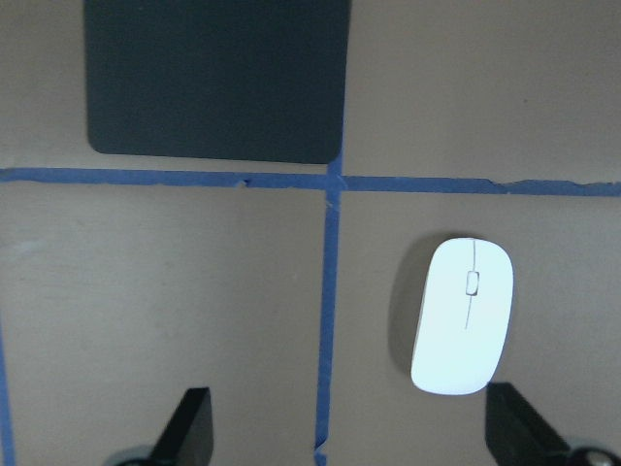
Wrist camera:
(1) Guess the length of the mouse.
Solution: Roughly 10.9 cm.
